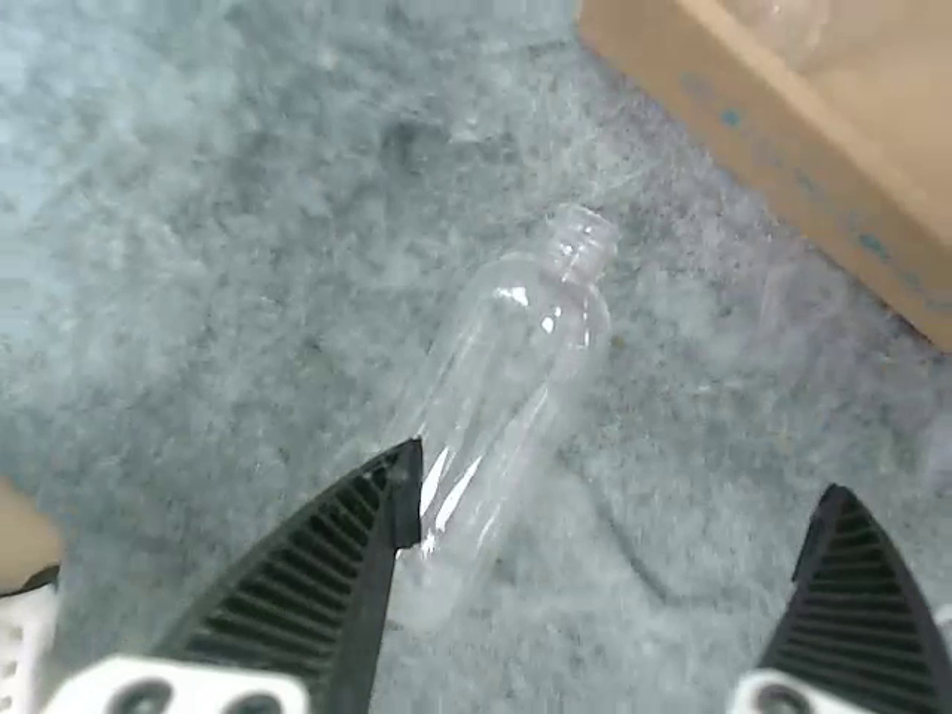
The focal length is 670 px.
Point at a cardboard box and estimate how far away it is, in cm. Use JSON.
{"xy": [844, 145], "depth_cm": 14.7}
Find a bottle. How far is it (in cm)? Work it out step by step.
Pixel: (521, 345)
Opposite edges: (418, 373), (554, 451)
Size in the image = √((554 − 418)² + (451 − 373)²) = 157 px
Actual size ≈ 4.6 cm
Distance = focal length × actual size ÷ size in the image = 670 × 4.6 ÷ 157 = 19.6 cm
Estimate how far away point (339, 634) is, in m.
0.087
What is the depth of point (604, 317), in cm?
19.6
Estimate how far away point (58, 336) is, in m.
0.197
